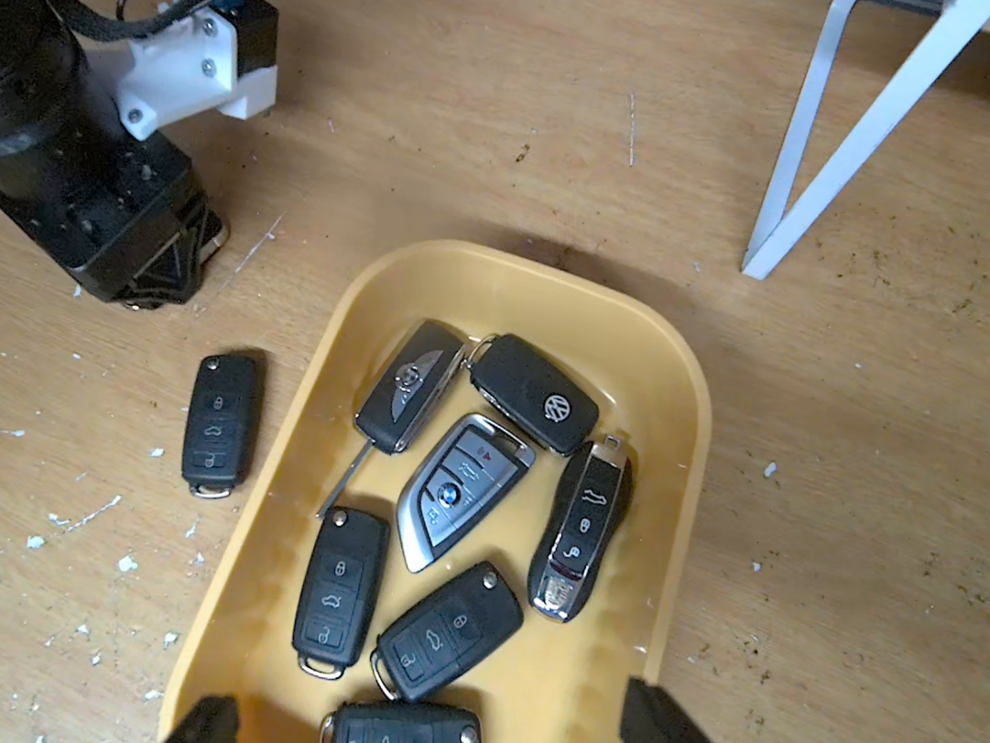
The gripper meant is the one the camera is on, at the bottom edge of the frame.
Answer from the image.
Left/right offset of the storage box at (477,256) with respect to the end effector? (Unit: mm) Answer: Something like 27 mm right.
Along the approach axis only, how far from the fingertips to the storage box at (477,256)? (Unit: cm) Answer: About 21.3 cm.
